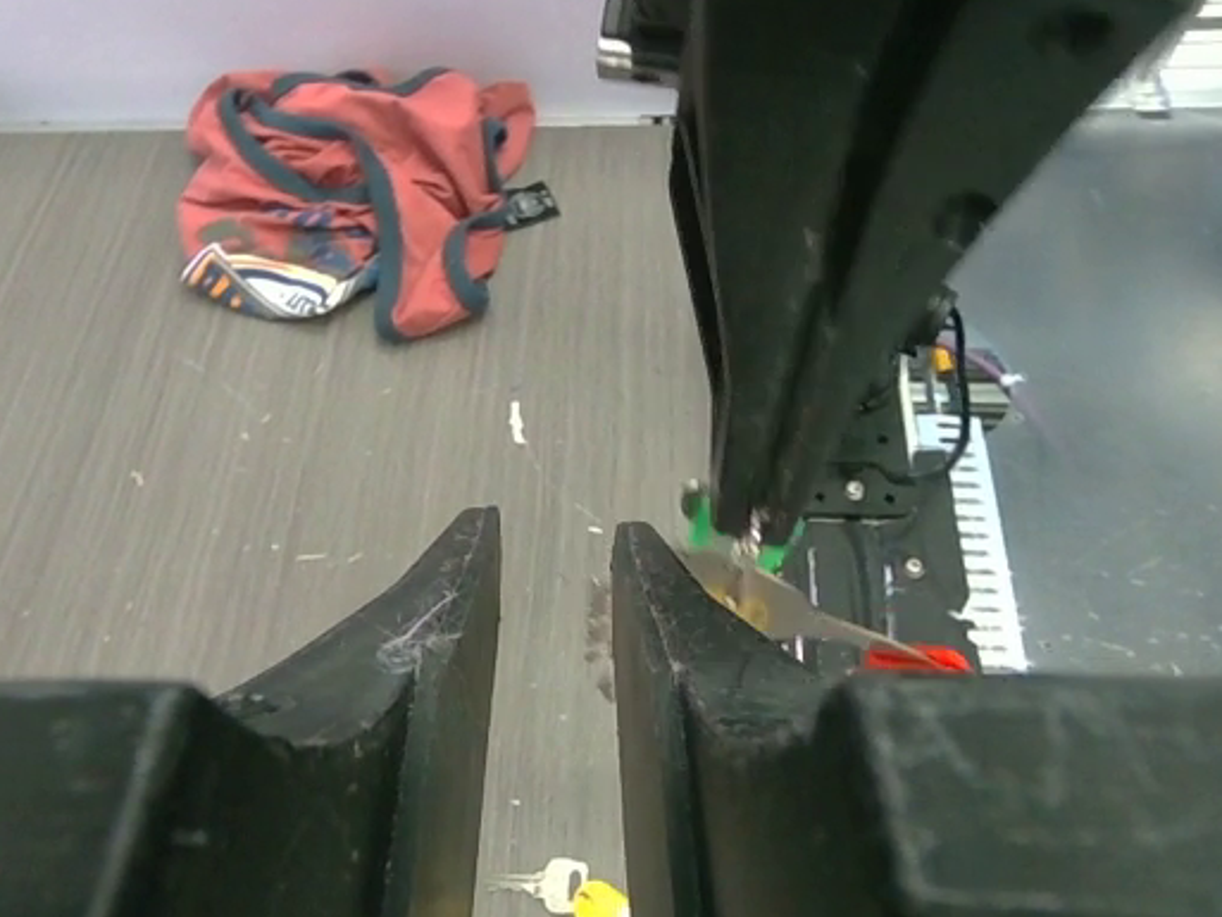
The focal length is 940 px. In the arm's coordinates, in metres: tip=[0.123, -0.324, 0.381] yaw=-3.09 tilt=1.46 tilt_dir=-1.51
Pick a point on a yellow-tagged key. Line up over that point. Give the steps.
Yellow-tagged key: at (599, 908)
Where the gripper would land: (632, 866)
Gap right in the picture ~ -0.016 m
Gap up in the picture ~ -0.019 m
Picture right, in the arm's axes = (cos(yaw), sin(yaw)) = (cos(-3.09), sin(-3.09)) = (-0.999, -0.052)
Picture up, in the arm's axes = (-sin(yaw), cos(yaw)) = (0.052, -0.999)
Move = gap right * picture right + gap up * picture up = -0.016 * (-0.999, -0.052) + (-0.019) * (0.052, -0.999) = (0.015, 0.020) m
Target = tip + move = (0.123, -0.324) + (0.015, 0.020) = (0.138, -0.304) m
Distance to move = sqrt(0.015**2 + 0.020**2) = 0.025 m
Lined up before the move (within 0.02 m)? 0.025 >= 0.02, so no
